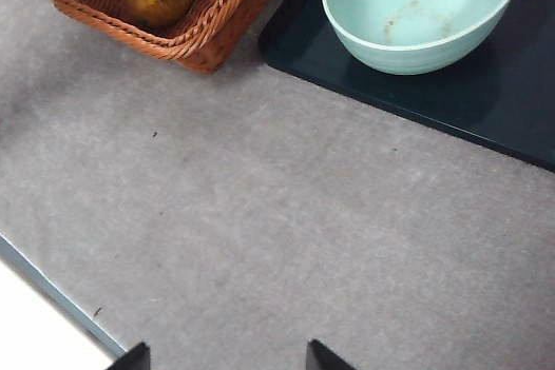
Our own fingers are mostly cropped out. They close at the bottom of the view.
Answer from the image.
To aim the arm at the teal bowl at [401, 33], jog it 13.1 centimetres to the right and 8.9 centimetres up.
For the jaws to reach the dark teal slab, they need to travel 17.6 centimetres to the right, 4.6 centimetres up and 22.4 centimetres forward.
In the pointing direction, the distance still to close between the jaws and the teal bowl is 28.4 centimetres.
